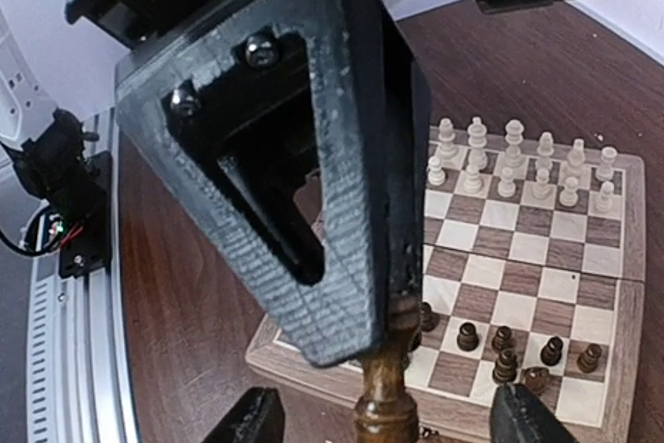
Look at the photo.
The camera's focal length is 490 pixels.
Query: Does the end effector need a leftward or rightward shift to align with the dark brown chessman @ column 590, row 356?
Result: My answer: right.
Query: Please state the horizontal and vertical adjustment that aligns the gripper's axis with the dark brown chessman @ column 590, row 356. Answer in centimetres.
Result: It's 13.9 centimetres right and 15.3 centimetres down in the gripper's frame.
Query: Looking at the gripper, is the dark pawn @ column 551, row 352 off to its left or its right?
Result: Right!
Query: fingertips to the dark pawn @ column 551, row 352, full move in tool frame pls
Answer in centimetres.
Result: The fingertips will meet the dark pawn @ column 551, row 352 after a gripper-frame move of 11.5 centimetres right, 15.7 centimetres down and 15.6 centimetres forward.
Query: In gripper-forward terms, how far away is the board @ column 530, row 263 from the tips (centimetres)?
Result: Roughly 24.1 centimetres ahead of the tips.
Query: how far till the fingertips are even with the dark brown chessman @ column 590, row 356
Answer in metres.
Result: Roughly 0.144 metres.
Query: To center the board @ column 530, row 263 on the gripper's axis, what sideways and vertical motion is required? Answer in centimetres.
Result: To center the board @ column 530, row 263 on the tool axis, the gripper moves 11.9 centimetres right and 14.3 centimetres down.
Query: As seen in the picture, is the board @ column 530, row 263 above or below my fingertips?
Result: The board @ column 530, row 263 appears above the fingertips in the picture.
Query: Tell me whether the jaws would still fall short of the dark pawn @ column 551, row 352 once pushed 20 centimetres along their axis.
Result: No
